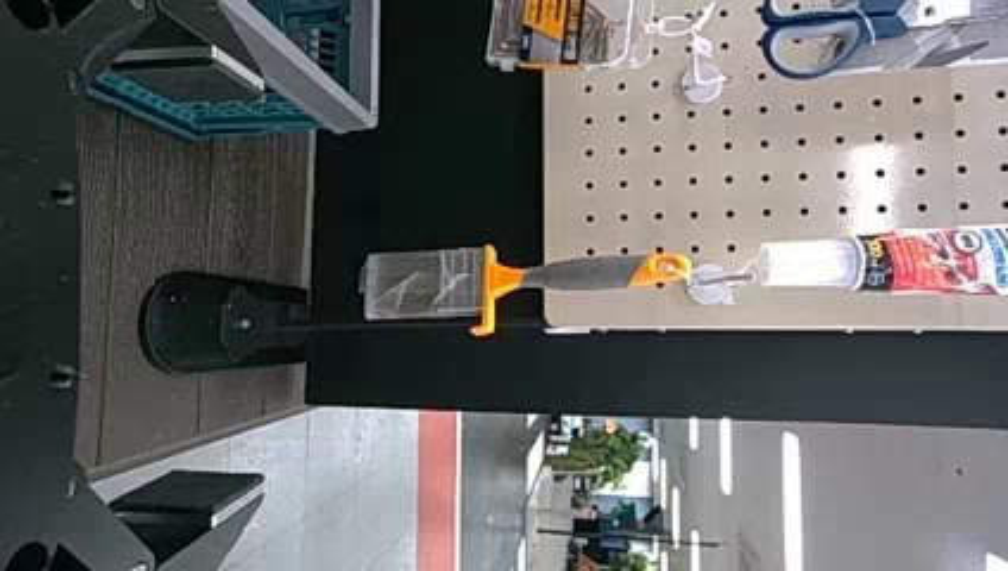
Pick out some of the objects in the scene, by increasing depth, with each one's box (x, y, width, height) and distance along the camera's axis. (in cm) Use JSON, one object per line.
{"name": "orange and gray paintbrush", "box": [361, 245, 331, 90], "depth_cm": 37.6}
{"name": "teal plastic basket", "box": [88, 0, 261, 140], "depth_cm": 39.1}
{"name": "white plastic hook", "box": [685, 264, 57, 41], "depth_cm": 39.2}
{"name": "beige pegboard", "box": [544, 0, 464, 331], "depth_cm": 44.6}
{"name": "green potted plant", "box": [549, 426, 95, 62], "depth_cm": 321.1}

